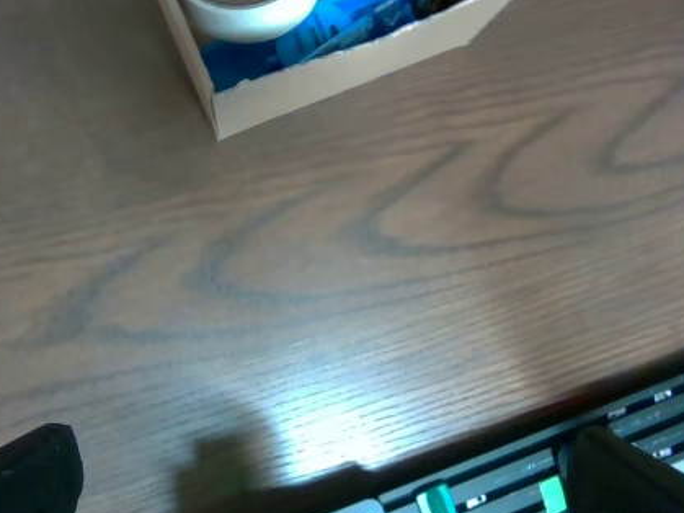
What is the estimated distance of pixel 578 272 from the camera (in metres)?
0.399

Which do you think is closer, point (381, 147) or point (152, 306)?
point (152, 306)

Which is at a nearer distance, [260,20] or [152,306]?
[260,20]

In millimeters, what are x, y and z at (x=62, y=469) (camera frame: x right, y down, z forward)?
(-48, 37, 88)

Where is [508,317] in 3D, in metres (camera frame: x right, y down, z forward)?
(0.120, 0.044, 0.388)

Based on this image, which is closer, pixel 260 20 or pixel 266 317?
pixel 260 20

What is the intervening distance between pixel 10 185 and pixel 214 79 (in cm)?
14.8

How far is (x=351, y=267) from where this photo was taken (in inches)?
14.51

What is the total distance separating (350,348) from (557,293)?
159 mm

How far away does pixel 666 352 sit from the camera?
41.0 centimetres

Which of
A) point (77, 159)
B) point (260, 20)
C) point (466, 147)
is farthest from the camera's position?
point (466, 147)

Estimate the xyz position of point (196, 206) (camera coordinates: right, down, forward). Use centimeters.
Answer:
(-9.8, -3.3, 35.1)

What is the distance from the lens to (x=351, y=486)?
14.31 inches

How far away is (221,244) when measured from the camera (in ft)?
1.160

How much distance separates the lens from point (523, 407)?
38.8 centimetres

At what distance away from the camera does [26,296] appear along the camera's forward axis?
33.1cm

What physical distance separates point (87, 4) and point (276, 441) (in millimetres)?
317

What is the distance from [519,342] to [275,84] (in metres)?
0.248

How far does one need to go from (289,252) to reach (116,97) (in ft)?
0.502

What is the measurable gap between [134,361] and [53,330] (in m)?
0.055

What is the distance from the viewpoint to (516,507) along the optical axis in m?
0.366

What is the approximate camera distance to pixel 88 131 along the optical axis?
0.341 meters

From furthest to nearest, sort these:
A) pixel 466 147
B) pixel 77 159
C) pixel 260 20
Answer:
pixel 466 147 → pixel 77 159 → pixel 260 20
